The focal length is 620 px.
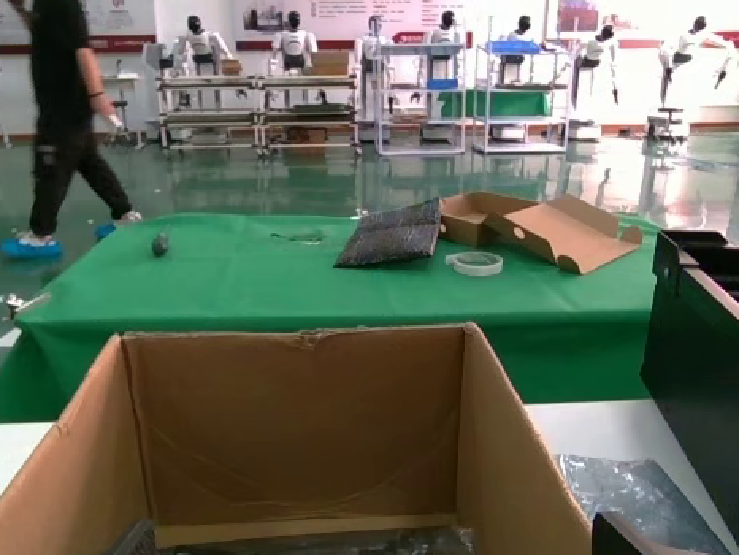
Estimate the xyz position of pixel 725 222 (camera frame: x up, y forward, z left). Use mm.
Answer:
(388, 4448, -2524)

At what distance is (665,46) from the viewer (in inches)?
297.08

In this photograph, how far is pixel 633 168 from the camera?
6197 mm

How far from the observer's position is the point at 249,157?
6.99 m

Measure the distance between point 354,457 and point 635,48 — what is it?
8.51m

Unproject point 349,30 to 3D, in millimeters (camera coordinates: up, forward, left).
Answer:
(3135, 7873, 255)

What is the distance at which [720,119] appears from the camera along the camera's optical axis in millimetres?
7996

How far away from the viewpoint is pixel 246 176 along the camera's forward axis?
19.858ft

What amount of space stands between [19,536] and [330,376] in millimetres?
208

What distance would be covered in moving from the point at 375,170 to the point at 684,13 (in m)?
4.69

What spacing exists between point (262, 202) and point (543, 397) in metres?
4.39

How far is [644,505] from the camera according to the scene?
1.414ft

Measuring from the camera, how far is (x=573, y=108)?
755.6cm

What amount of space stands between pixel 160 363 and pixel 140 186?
18.637 ft

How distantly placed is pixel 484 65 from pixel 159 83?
380.4cm

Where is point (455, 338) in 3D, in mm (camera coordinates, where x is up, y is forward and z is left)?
(-42, 430, -59)

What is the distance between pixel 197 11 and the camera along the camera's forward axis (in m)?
7.58

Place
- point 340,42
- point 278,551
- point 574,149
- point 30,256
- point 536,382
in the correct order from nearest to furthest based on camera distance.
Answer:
point 278,551, point 536,382, point 30,256, point 574,149, point 340,42

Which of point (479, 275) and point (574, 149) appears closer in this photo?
point (479, 275)

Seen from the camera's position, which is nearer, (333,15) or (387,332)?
(387,332)

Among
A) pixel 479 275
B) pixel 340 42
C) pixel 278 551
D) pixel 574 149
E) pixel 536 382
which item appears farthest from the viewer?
pixel 340 42

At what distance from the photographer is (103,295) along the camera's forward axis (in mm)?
973

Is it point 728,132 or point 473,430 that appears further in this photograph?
point 728,132
